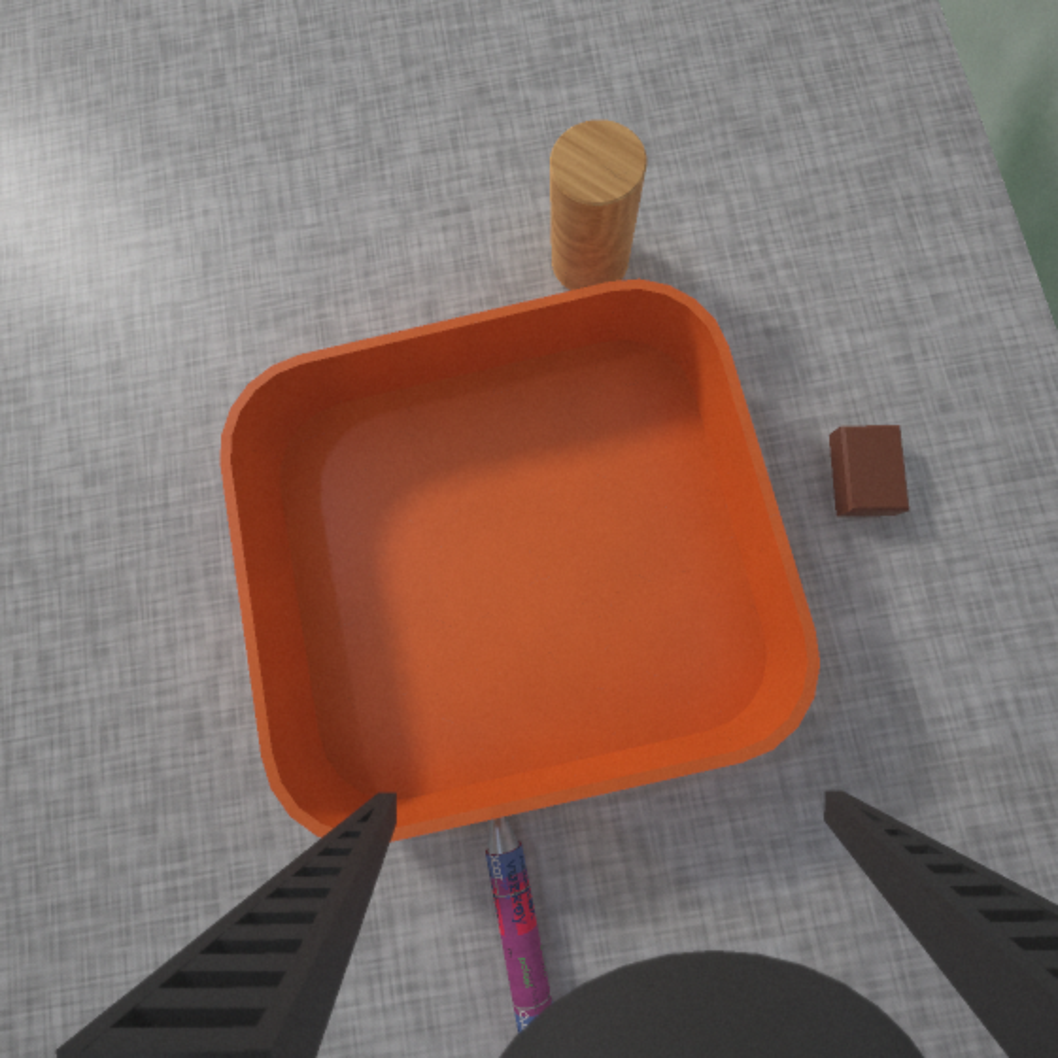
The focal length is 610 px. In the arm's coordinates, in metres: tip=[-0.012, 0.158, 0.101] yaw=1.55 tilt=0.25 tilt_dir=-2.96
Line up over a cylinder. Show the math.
Cylinder: at (594, 201)
Spot straight below the gripper: (593, 746)
Gap right in the image ≈ 0.000 m
Gap up in the image ≈ 0.192 m
Image right, in the arm's axes = (cos(yaw), sin(yaw)) = (cos(1.55), sin(1.55)) = (0.021, 1.000)
Image up, in the arm's axes = (-sin(yaw), cos(yaw)) = (-1.000, 0.021)
Move = gap right × image right + gap up × image up = 0.000 × (0.021, 1.000) + 0.192 × (-1.000, 0.021) = (-0.192, 0.004) m
New position = tip + move = (-0.012, 0.158) + (-0.192, 0.004) = (-0.204, 0.162) m
Distance to move = √((-0.192)² + 0.004²) = 0.192 m
Already lined up (within 0.02 m)? 0.192 ≥ 0.02, so no
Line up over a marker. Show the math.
Marker: at (516, 922)
Spot straight below the gripper: (593, 746)
Gap right in the image ≈ -0.029 m
Gap up in the image ≈ -0.059 m
Image right, in the arm's axes = (cos(yaw), sin(yaw)) = (cos(1.55), sin(1.55)) = (0.021, 1.000)
Image up, in the arm's axes = (-sin(yaw), cos(yaw)) = (-1.000, 0.021)
Move = gap right × image right + gap up × image up = -0.029 × (0.021, 1.000) + (-0.059) × (-1.000, 0.021) = (0.058, -0.030) m
New position = tip + move = (-0.012, 0.158) + (0.058, -0.030) = (0.046, 0.128) m
Distance to move = √(0.058² + (-0.030)²) = 0.065 m
Already lined up (within 0.02 m)? 0.065 ≥ 0.02, so no
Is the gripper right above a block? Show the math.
Block: at (868, 471)
Spot straight below the gripper: (593, 746)
Gap right in the image ≈ 0.108 m
Gap up in the image ≈ 0.105 m
Image right, in the arm's axes = (cos(yaw), sin(yaw)) = (cos(1.55), sin(1.55)) = (0.021, 1.000)
Image up, in the arm's axes = (-sin(yaw), cos(yaw)) = (-1.000, 0.021)
Move = gap right × image right + gap up × image up = 0.108 × (0.021, 1.000) + 0.105 × (-1.000, 0.021) = (-0.103, 0.110) m
New position = tip + move = (-0.012, 0.158) + (-0.103, 0.110) = (-0.115, 0.268) m
Distance to move = √((-0.103)² + 0.110²) = 0.151 m
Lined up (within 0.02 m)? 0.151 ≥ 0.02, so no
